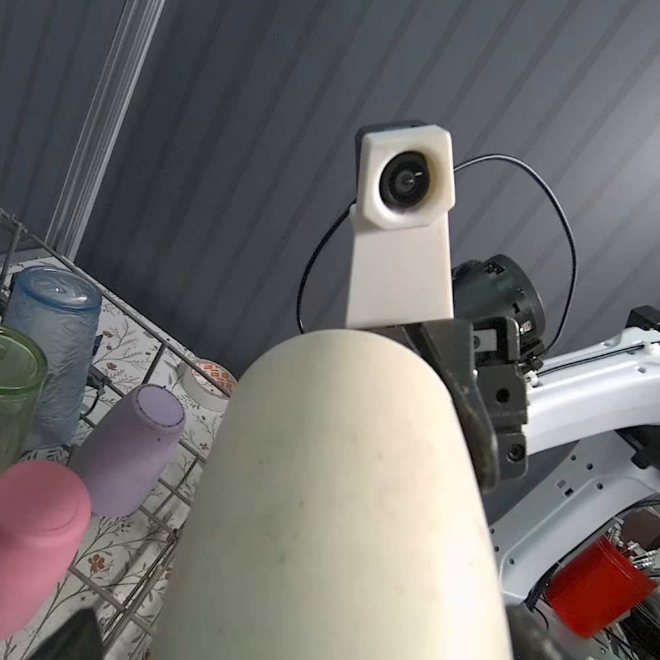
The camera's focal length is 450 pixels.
**From the gripper, is the lilac tumbler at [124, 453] toward the left or right edge of the image?**
left

**If the gripper were moved 0.2 metres forward, would its fingertips pass beyond the lilac tumbler?**
Nope

